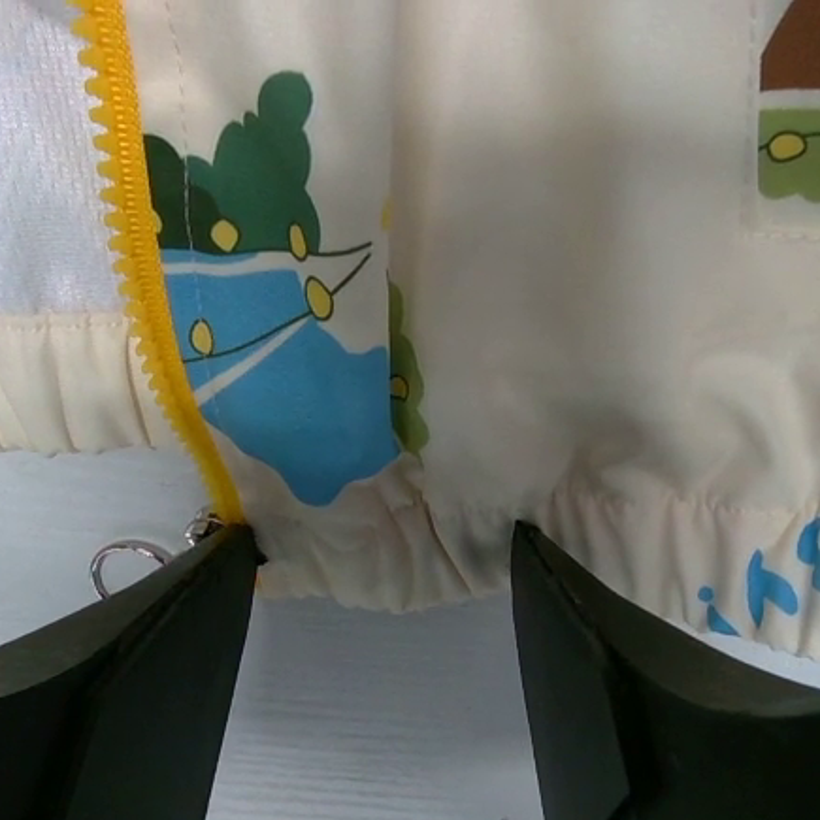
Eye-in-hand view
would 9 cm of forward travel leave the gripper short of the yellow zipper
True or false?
false
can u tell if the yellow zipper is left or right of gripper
Left, I think.
